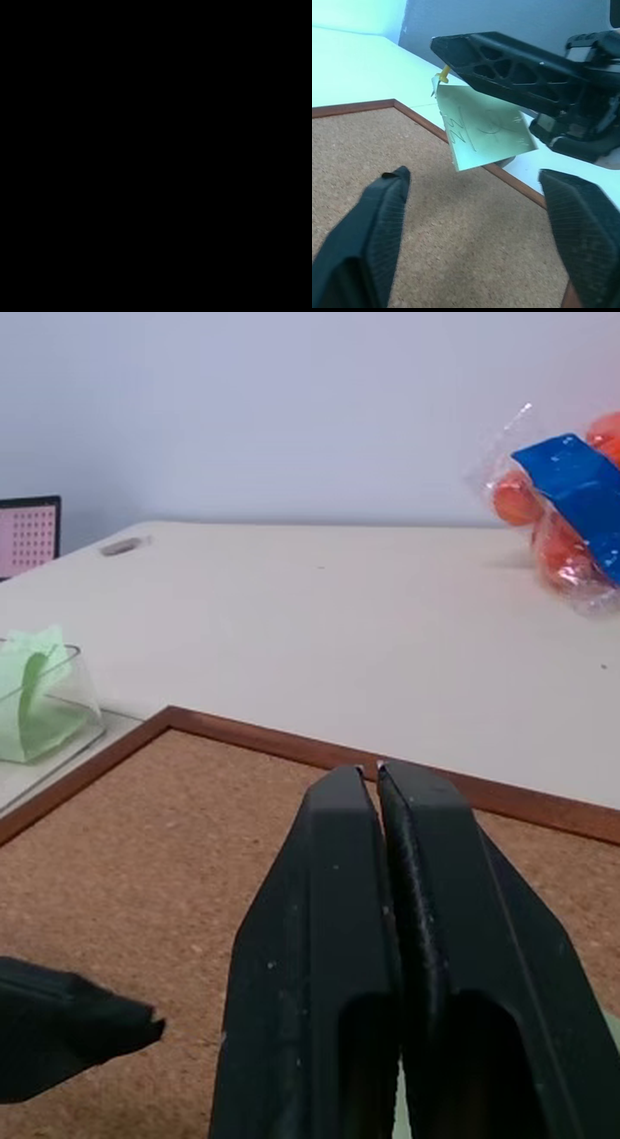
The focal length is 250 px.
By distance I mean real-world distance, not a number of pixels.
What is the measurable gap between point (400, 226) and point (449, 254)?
3.47 inches

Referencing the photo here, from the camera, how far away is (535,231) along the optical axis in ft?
0.71

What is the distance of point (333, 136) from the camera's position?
22.3 cm

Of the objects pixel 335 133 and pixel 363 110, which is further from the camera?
pixel 363 110

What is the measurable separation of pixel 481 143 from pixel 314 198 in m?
0.11

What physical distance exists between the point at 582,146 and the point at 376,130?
0.20 meters

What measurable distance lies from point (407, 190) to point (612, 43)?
0.364 feet

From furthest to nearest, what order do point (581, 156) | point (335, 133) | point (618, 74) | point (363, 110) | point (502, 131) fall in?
point (363, 110), point (335, 133), point (502, 131), point (581, 156), point (618, 74)

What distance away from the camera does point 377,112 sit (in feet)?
0.97

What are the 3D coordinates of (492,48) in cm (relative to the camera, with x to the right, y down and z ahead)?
(1.1, -4.6, 11.1)

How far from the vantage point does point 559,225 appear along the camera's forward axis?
0.286 ft

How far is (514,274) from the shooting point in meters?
0.17

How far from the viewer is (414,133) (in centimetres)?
28.4

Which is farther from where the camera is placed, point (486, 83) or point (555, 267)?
point (555, 267)

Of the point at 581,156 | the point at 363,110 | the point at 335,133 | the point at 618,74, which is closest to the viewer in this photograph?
the point at 618,74

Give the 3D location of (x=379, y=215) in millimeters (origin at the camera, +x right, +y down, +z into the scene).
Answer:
(-24, 17, 69)

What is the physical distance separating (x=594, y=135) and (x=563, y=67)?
3.7 centimetres

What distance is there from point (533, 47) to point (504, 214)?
14.7 cm

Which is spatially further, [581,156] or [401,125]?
[401,125]

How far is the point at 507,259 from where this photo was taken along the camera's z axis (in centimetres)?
17.9

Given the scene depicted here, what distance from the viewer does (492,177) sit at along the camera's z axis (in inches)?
10.42

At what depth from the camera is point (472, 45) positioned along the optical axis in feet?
0.37

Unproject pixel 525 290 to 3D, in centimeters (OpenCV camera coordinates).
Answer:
(3.8, 8.8, 16.2)
